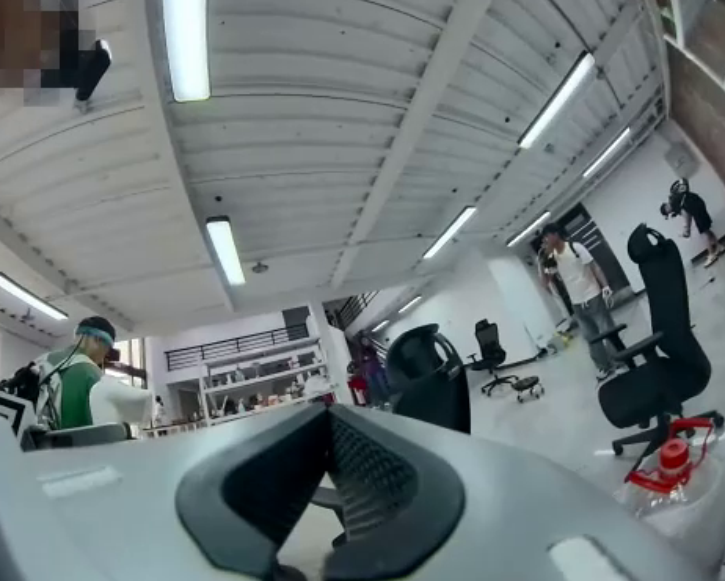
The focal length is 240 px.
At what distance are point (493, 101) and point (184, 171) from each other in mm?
2726

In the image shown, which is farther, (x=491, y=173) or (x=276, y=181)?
(x=491, y=173)

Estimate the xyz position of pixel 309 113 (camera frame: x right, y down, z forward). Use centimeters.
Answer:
(-35.0, -126.5, 142.6)

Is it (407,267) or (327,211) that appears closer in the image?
(327,211)

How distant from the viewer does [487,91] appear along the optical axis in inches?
64.38

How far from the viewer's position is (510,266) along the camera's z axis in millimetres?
4749

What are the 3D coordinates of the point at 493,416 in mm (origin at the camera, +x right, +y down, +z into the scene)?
(1589, 1500, 2497)

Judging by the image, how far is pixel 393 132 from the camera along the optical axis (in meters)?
1.828

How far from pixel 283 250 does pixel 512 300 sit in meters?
4.276

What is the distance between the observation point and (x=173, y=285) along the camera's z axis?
249.5 cm

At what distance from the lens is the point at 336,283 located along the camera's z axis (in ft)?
13.367

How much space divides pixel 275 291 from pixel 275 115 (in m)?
2.841

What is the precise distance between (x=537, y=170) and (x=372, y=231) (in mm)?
2767

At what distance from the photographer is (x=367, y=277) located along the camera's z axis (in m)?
4.518

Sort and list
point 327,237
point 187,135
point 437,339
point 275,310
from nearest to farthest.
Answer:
1. point 437,339
2. point 187,135
3. point 327,237
4. point 275,310

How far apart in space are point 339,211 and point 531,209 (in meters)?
4.011

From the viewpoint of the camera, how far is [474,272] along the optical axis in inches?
187.00

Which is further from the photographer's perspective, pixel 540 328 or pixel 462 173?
pixel 540 328

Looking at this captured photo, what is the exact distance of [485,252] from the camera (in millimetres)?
4673

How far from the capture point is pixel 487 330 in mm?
3742

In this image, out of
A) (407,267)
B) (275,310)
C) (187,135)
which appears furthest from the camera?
(407,267)

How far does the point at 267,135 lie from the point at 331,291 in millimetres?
2968

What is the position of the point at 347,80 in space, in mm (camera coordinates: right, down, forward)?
(-69, -1432, 1299)
